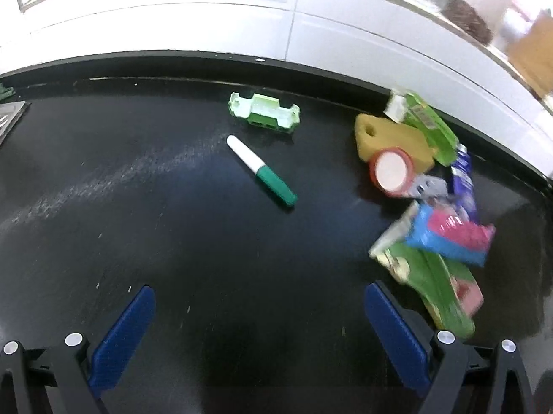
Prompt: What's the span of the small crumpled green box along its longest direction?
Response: ~8.2 cm

